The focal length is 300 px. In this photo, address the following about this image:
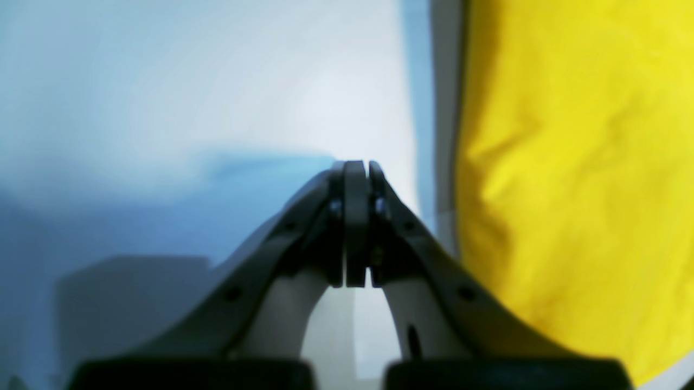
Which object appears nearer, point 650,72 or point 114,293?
point 114,293

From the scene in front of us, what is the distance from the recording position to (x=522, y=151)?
0.135 m

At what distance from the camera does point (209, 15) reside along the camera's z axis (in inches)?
4.14

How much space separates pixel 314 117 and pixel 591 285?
6.44 inches

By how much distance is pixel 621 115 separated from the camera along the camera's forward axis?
15.1 centimetres

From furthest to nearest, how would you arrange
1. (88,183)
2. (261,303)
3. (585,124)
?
(585,124)
(88,183)
(261,303)

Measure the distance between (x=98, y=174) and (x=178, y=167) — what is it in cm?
2.6

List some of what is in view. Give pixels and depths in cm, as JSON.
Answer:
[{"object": "shirt", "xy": [574, 162], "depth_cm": 14.5}]

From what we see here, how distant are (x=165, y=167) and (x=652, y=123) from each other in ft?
0.772

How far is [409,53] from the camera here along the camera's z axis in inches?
4.84

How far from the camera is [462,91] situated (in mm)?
131

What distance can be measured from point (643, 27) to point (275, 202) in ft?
0.686

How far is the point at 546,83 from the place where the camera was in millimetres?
139

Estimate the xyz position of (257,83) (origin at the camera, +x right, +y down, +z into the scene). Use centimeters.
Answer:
(-3.6, -4.3, 11.1)

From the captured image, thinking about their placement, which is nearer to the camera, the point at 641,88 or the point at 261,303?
the point at 261,303

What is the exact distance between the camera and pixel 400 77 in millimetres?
123

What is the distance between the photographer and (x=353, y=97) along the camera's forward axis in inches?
4.70

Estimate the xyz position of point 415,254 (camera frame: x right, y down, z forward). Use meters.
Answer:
(0.016, 0.014, 0.075)
